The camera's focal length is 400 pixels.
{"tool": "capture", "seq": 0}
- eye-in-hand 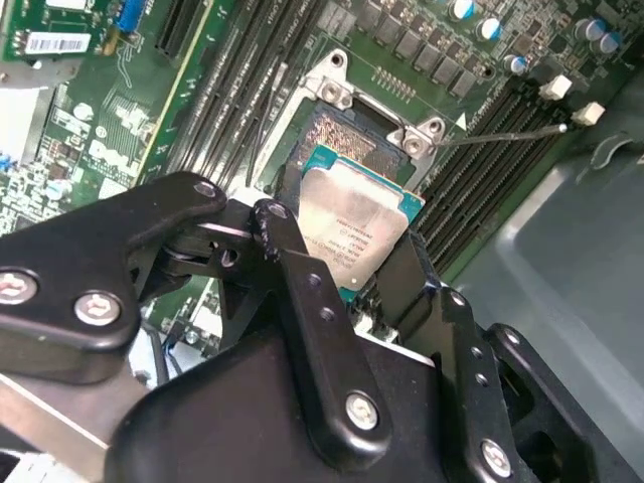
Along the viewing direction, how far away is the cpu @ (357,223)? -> Approx. 0.143m.
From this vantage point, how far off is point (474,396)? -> Approx. 0.079m.
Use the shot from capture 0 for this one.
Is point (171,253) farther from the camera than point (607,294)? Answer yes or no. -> No.
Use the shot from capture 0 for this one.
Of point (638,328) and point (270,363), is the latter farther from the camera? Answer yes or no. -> No.
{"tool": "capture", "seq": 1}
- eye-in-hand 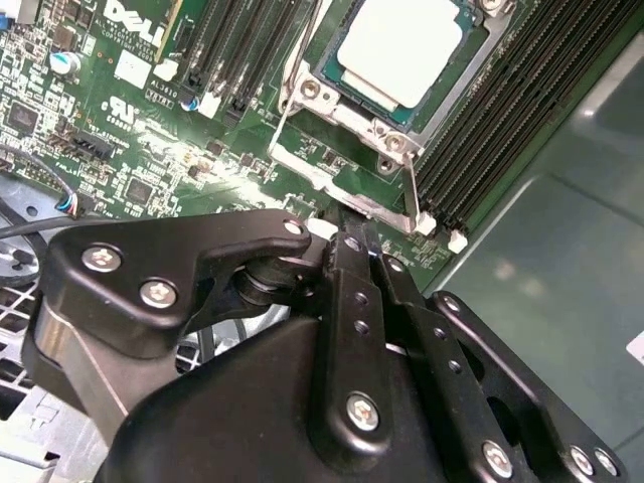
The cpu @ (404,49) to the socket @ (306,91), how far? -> Approx. 0.046m.
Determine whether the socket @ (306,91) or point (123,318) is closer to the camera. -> Point (123,318).
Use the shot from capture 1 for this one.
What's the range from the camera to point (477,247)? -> Approx. 0.214m.
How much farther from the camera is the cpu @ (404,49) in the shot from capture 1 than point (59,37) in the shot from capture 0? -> 0.034m.
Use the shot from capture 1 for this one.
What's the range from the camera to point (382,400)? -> Approx. 0.066m.
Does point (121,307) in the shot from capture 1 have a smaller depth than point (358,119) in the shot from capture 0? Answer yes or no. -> Yes.
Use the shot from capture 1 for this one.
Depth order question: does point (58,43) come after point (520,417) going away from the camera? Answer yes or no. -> Yes.
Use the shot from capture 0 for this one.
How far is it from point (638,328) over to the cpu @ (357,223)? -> Approx. 0.098m.
